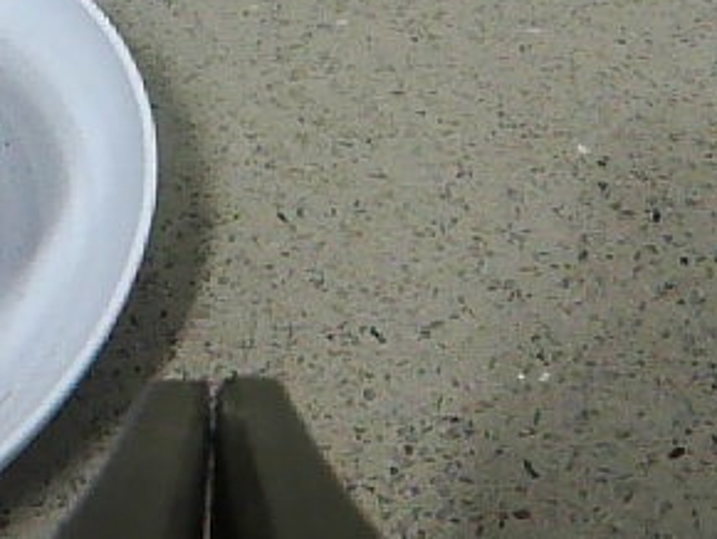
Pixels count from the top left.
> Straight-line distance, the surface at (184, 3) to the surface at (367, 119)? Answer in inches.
2.7
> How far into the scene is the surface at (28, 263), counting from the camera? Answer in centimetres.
27.8
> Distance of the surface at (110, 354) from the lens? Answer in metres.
0.273
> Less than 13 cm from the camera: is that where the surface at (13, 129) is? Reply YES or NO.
NO.
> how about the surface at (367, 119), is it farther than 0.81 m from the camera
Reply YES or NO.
NO.
